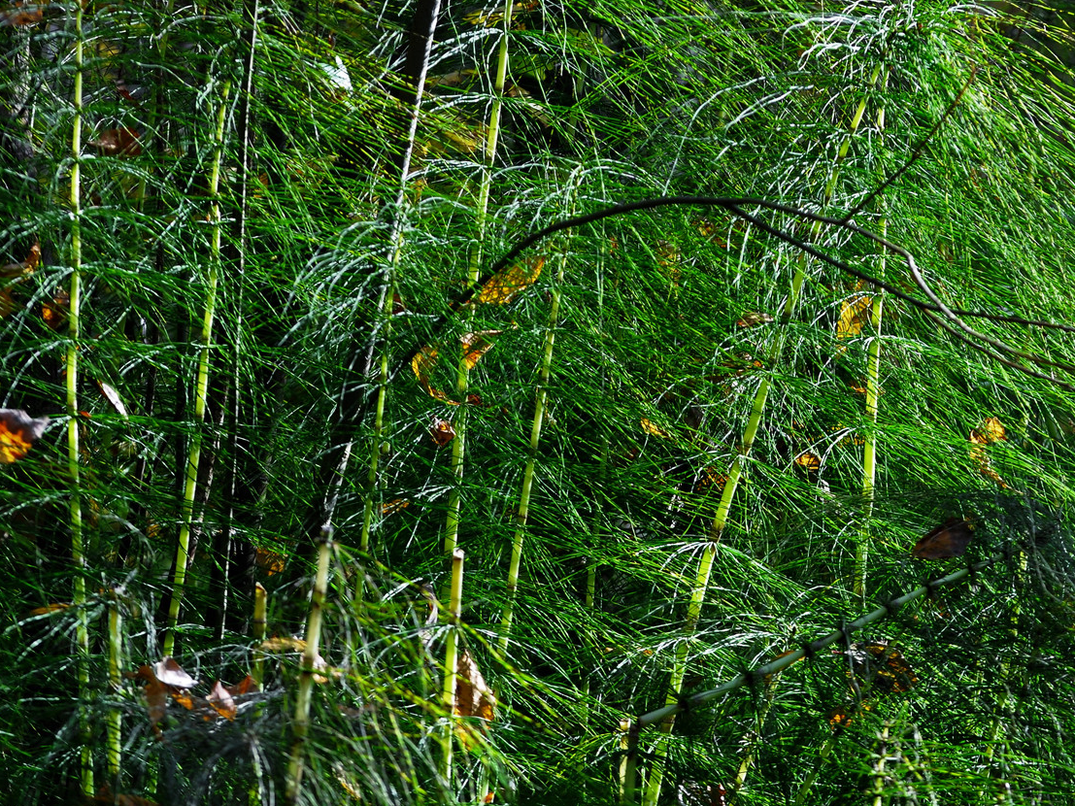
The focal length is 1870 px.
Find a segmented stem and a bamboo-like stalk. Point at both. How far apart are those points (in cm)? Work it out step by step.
Segmented stem: at (196, 387), depth ~ 178.1 cm
Bamboo-like stalk: at (72, 421), depth ~ 164.5 cm
Gap in the image plane ~ 7.6 cm
Depth gap = 178.1 - 164.5 = 13.6 cm
Straight-line distance = sqrt(gap in the image plane**2 + depth gap**2) = sqrt(7.6**2 + 13.6**2) = 15.6 cm
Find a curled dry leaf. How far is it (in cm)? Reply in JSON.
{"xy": [1, 435], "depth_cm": 161.3}
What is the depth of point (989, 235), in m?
1.893
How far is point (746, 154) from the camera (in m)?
1.906
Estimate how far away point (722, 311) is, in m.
1.944
